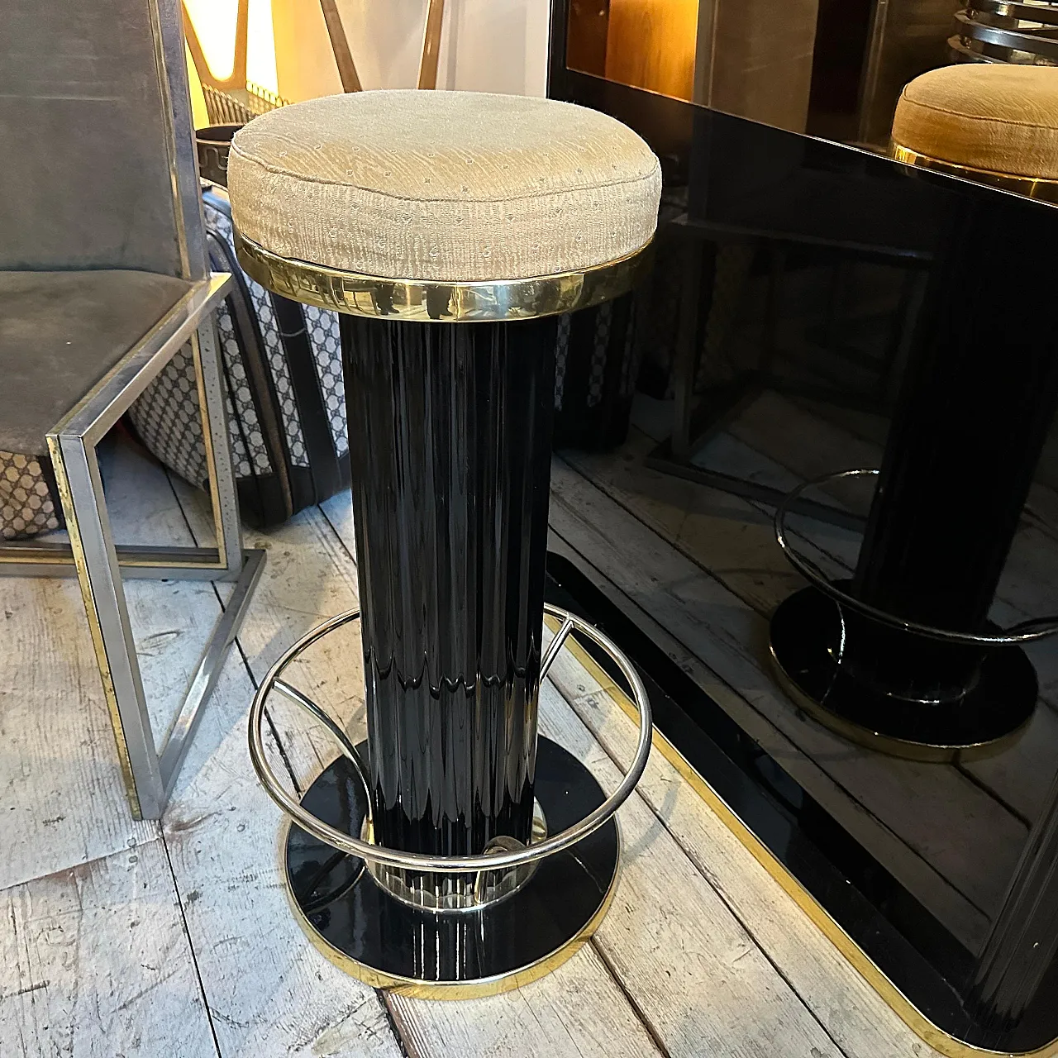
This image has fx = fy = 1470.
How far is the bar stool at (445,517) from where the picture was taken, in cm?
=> Approx. 145.0 centimeters.
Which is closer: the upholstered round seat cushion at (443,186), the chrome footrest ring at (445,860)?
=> The upholstered round seat cushion.
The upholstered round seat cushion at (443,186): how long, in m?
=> Approx. 0.362 meters.
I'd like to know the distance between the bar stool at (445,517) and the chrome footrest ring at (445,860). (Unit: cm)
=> Approx. 36.2 centimeters.
